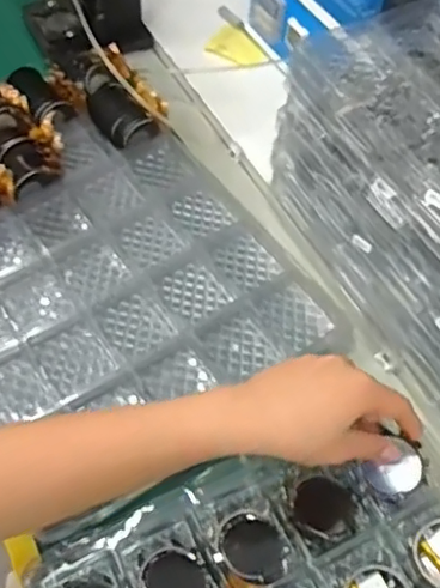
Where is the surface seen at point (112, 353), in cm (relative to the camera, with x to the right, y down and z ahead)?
(-8.9, 5.0, 57.5)

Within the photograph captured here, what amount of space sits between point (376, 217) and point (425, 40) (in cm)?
17.2

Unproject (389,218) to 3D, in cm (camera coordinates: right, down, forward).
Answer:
(12.6, -5.6, 51.9)

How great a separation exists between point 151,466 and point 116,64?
1.550ft

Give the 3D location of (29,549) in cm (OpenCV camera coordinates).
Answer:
(-12.7, 16.9, 46.0)

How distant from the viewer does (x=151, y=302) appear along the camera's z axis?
60.8 centimetres

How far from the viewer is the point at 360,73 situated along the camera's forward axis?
1.868 feet

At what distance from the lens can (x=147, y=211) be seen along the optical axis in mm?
659

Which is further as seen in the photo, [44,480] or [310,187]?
[310,187]

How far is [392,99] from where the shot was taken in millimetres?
561

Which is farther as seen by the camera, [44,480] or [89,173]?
[89,173]

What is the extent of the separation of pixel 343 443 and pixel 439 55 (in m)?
0.34

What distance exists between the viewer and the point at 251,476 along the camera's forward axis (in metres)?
0.50

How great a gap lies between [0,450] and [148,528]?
0.423 ft

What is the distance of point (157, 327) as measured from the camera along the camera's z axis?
59.8cm

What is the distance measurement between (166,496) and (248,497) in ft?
0.20

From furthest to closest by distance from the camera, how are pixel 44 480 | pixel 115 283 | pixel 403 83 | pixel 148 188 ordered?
pixel 148 188 → pixel 115 283 → pixel 403 83 → pixel 44 480

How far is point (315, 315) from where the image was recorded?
61.0 centimetres

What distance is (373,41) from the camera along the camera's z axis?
588mm

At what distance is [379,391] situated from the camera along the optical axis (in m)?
0.45

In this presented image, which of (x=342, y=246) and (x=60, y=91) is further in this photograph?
(x=60, y=91)

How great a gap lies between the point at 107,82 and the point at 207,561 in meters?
0.48

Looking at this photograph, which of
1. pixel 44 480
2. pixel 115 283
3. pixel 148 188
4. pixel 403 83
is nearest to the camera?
pixel 44 480
